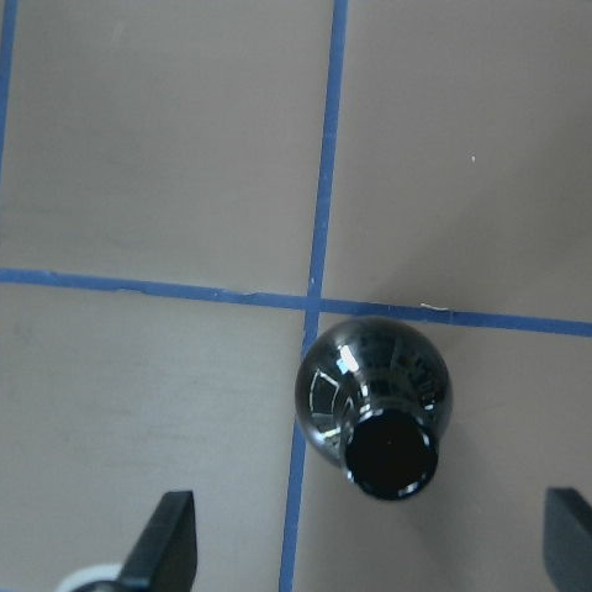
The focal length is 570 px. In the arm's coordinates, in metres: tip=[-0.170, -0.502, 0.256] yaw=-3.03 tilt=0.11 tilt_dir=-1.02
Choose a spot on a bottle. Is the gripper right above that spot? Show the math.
Bottle: pixel (376, 419)
Where the gripper would land: (359, 428)
Gap right in the picture ≈ 0.007 m
Gap up in the picture ≈ 0.003 m
Picture right, in the arm's axes = (cos(yaw), sin(yaw)) = (cos(-3.03), sin(-3.03)) = (-0.994, -0.111)
Picture up, in the arm's axes = (-sin(yaw), cos(yaw)) = (0.111, -0.994)
Move = gap right · picture right + gap up · picture up = 0.007 · (-0.994, -0.111) + 0.003 · (0.111, -0.994) = (-0.007, -0.004) m
New position = tip + move = (-0.170, -0.502) + (-0.007, -0.004) = (-0.177, -0.506) m
Length of the move = √((-0.007)² + (-0.004)²) = 0.008 m
Lined up (within 0.02 m)? 0.008 < 0.02, so yes
